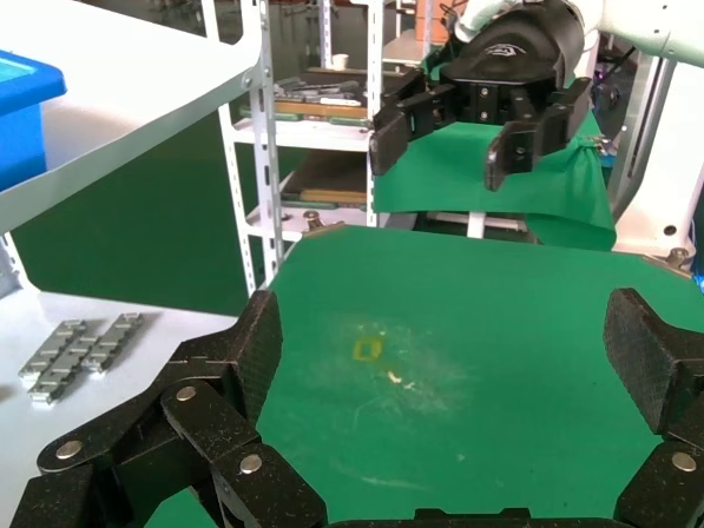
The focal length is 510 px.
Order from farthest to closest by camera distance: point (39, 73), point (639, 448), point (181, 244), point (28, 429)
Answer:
1. point (181, 244)
2. point (28, 429)
3. point (639, 448)
4. point (39, 73)

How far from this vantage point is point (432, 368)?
0.59 meters

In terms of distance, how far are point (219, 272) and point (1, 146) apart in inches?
79.84

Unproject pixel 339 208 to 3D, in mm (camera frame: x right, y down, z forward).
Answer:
(-42, -209, 1937)

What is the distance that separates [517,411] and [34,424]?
1.972ft

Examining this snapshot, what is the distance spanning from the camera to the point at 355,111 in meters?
1.80

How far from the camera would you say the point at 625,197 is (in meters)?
2.11

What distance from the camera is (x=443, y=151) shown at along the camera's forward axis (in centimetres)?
147.3

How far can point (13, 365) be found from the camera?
2.559 ft

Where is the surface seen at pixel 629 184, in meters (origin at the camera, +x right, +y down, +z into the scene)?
(1.190, -0.344, 2.089)

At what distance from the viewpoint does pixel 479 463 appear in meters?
0.48

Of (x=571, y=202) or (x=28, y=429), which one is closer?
(x=28, y=429)

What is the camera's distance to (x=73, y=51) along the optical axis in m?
0.57

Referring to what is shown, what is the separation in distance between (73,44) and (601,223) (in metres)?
1.29

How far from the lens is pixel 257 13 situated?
68.5cm

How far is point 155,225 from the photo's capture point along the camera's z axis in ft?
8.71

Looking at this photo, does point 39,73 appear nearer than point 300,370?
Yes

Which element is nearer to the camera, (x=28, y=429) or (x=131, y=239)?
(x=28, y=429)

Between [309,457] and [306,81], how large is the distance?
1.75m

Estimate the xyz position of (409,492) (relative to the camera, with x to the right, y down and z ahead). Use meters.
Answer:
(0.053, 0.208, 0.461)

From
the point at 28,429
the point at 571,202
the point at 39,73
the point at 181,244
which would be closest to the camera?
the point at 39,73

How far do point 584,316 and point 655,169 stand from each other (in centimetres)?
163.3

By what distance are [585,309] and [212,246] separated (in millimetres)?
2060
